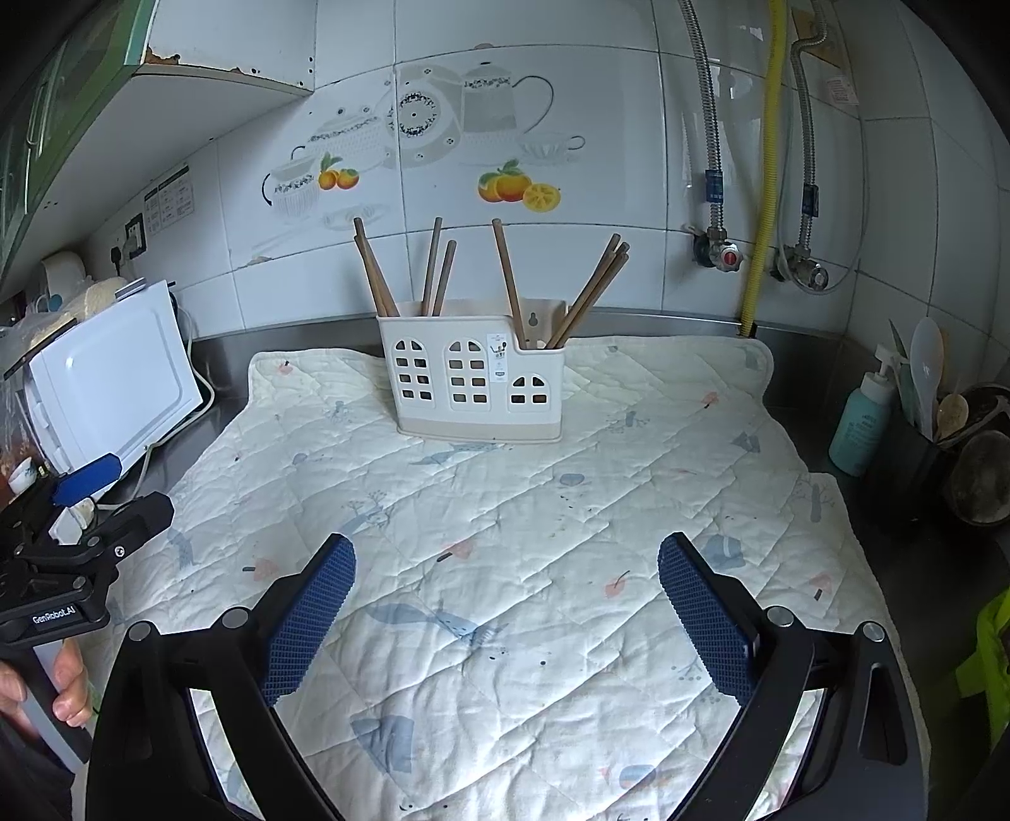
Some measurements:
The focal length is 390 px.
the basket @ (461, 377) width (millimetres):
186
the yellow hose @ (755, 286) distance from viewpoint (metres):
0.401
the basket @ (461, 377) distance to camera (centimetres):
39.3
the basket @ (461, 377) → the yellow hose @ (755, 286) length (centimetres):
39.2
